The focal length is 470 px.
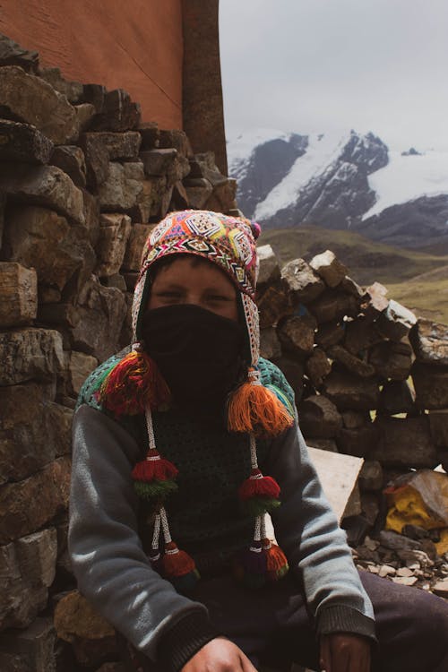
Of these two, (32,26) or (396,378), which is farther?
(396,378)

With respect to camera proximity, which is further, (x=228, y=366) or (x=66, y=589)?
(x=66, y=589)

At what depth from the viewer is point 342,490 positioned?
3164mm

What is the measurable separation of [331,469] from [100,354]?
71.9 inches

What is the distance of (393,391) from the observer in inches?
191

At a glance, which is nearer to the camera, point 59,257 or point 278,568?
point 278,568

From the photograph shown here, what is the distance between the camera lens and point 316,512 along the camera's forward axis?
1341 mm

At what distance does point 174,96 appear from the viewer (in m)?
4.39

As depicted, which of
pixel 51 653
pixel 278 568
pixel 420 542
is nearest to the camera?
pixel 278 568

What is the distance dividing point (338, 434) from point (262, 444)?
11.4ft

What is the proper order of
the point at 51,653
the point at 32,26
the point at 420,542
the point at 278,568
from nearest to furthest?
1. the point at 278,568
2. the point at 51,653
3. the point at 32,26
4. the point at 420,542

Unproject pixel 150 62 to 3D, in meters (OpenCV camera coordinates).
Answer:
(-0.61, -2.29, 3.97)

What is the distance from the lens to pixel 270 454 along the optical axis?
1441 millimetres

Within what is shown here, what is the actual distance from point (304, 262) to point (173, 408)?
351cm

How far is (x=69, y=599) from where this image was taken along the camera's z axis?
7.38 feet

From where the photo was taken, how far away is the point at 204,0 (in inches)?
183

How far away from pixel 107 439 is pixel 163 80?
389cm

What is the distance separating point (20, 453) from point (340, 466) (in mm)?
2241

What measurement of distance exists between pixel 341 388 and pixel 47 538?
3226mm

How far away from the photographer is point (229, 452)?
137 centimetres

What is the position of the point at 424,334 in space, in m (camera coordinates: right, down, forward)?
(1.98, -0.01, 4.67)

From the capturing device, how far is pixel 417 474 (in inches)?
177

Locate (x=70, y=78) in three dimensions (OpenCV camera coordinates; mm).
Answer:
(-958, -1606, 2951)
